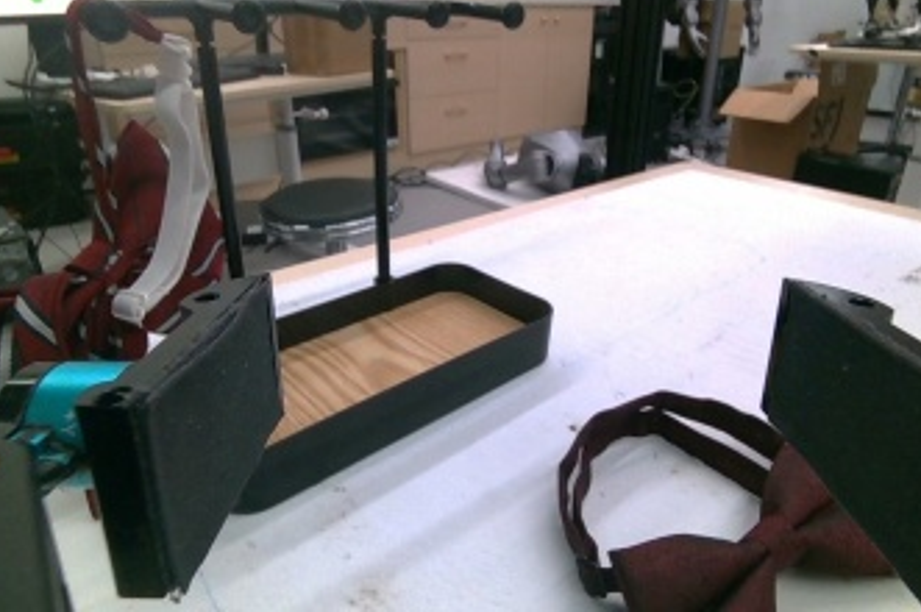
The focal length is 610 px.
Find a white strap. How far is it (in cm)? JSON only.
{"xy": [176, 109], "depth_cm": 23.3}
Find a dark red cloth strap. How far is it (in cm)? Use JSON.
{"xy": [680, 574], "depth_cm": 19.0}
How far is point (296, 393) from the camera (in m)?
0.305
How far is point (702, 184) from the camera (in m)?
0.682
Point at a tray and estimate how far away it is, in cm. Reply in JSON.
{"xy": [399, 351], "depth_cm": 34.2}
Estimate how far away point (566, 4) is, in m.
3.268
